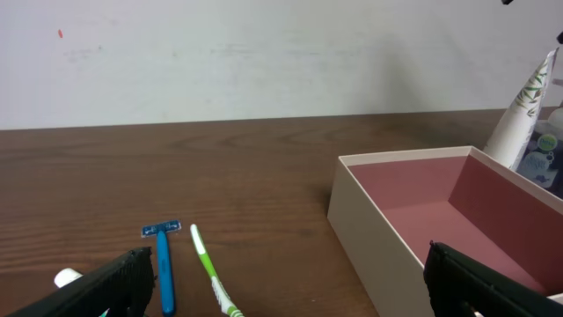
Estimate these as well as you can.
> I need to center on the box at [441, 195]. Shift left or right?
right
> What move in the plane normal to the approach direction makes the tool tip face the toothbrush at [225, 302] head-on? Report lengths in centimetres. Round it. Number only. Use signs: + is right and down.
-5, 15
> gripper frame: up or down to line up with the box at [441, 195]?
down
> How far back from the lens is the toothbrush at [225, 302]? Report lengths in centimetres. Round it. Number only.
25
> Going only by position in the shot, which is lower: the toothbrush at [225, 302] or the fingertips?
the toothbrush at [225, 302]
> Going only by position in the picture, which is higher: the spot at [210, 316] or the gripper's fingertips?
the gripper's fingertips
